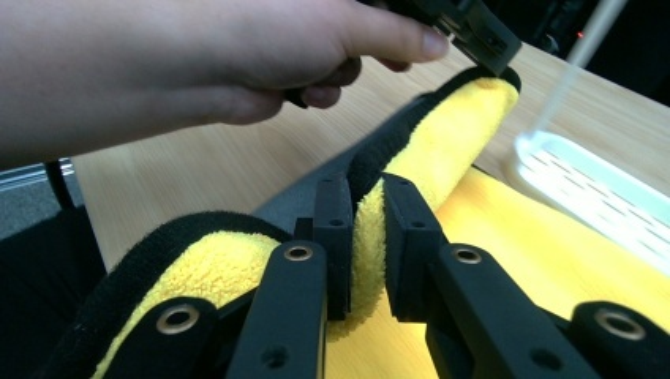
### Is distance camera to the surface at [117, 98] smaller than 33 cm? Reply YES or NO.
YES

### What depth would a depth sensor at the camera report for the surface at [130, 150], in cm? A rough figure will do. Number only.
26

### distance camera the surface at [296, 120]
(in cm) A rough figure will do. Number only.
31

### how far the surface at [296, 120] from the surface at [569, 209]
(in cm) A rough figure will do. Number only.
23

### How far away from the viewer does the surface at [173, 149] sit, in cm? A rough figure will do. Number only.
27

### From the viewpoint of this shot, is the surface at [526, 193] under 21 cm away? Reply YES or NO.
NO

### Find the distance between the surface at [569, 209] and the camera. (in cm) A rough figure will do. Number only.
25

